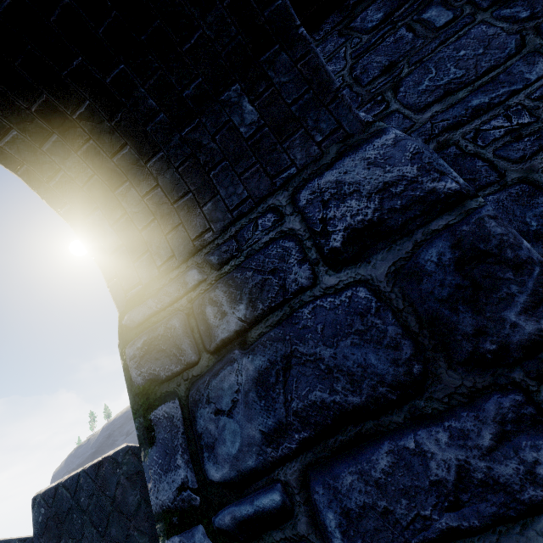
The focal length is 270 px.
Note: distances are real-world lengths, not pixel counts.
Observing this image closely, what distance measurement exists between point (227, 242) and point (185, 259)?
1.14 ft

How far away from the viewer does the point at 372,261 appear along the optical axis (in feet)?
4.47

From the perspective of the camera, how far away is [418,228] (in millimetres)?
1310

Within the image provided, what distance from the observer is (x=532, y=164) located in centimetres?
255

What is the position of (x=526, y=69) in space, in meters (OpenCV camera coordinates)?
(2.58, -2.04, 2.75)

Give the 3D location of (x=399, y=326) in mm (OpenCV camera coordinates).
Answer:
(588, 252, 1250)

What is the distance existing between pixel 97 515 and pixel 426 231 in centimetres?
330

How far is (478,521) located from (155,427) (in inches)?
63.5

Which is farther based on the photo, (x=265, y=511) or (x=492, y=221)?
(x=265, y=511)

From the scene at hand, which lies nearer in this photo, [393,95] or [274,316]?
[274,316]

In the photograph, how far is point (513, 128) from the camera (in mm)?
2674

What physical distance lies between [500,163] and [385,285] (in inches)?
95.6

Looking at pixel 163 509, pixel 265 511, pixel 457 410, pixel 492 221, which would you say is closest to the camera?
pixel 457 410

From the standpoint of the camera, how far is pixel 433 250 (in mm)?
1263

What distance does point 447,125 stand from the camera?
2936 mm

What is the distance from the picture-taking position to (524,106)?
2680mm

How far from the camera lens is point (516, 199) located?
8.32ft

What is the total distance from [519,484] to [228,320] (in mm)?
1402

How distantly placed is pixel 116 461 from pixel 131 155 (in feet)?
8.21

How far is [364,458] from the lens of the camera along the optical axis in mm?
1189

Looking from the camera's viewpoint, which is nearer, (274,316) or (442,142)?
(274,316)

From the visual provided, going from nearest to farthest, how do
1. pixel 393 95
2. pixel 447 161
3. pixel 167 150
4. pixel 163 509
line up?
pixel 163 509
pixel 167 150
pixel 447 161
pixel 393 95

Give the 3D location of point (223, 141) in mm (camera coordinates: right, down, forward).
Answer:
(-321, -872, 1818)
